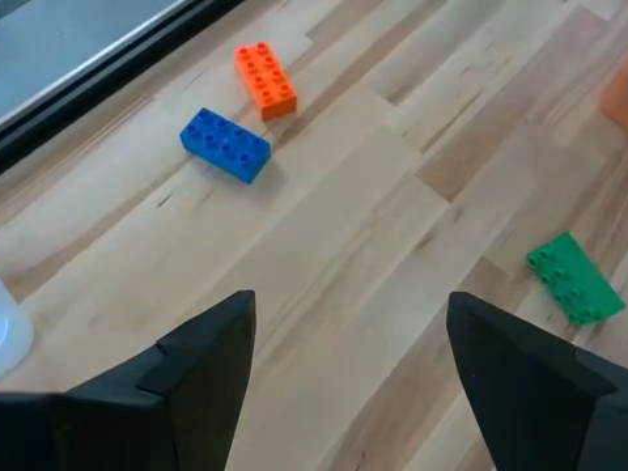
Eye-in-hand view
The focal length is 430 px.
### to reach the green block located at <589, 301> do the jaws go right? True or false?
True

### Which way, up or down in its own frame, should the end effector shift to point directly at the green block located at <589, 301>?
You'd move down.

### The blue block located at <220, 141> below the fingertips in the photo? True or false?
False.

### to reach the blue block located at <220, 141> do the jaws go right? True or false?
False

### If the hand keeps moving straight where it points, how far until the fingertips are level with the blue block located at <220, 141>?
Roughly 9.3 in.

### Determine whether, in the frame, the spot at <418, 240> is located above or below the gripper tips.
In the frame, the spot at <418, 240> is above the gripper tips.

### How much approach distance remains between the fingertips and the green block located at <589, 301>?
6.4 in from the fingertips.

